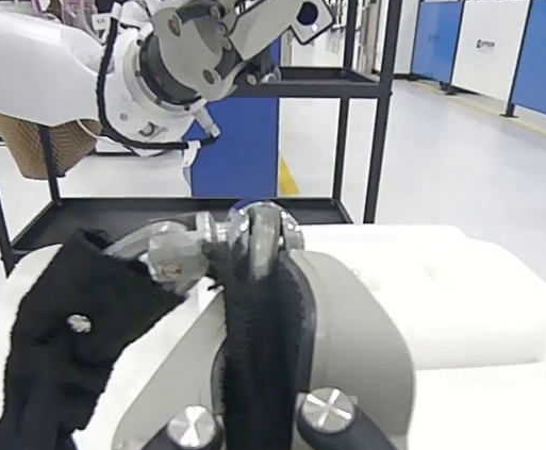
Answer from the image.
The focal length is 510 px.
With pixel (117, 394) set to zero depth, pixel (315, 149) sits at 9.2 ft.
Pixel (539, 100) lies at roughly 13.3 ft from the camera.
The distance from the camera to pixel (277, 282) is 0.4 ft.
In this image, the depth of pixel (514, 136) is roughly 12.8 ft.
Of pixel (458, 6) and pixel (216, 319), the one nearer the lens is pixel (216, 319).
